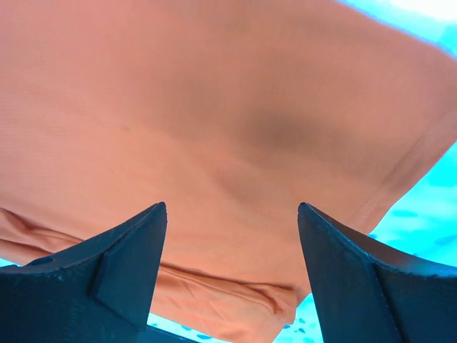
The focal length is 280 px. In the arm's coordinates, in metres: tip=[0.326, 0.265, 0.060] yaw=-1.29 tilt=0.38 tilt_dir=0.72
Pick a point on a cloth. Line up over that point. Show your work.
Cloth: at (235, 111)
Where the gripper would land: (245, 164)
Gap right in the image ≈ -0.006 m
Gap up in the image ≈ 0.037 m
Image right, in the arm's axes = (cos(yaw), sin(yaw)) = (cos(-1.29), sin(-1.29)) = (0.277, -0.961)
Image up, in the arm's axes = (-sin(yaw), cos(yaw)) = (0.961, 0.277)
Move = gap right × image right + gap up × image up = -0.006 × (0.277, -0.961) + 0.037 × (0.961, 0.277) = (0.034, 0.016) m
Goal = tip + move = (0.326, 0.265) + (0.034, 0.016) = (0.360, 0.281) m
Distance to move = √(0.034² + 0.016²) = 0.038 m
Lined up to begin with (within 0.02 m)? 0.038 ≥ 0.02, so no
